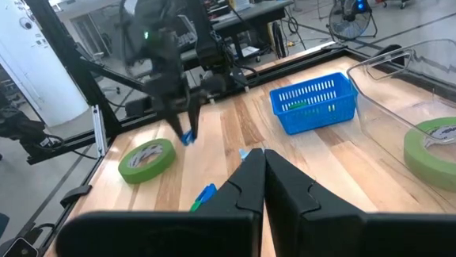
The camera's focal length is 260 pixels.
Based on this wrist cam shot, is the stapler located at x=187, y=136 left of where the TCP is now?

yes

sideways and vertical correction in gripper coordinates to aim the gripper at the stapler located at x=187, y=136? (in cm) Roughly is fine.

left 11, then down 15

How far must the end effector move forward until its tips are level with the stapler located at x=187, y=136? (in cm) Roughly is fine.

34

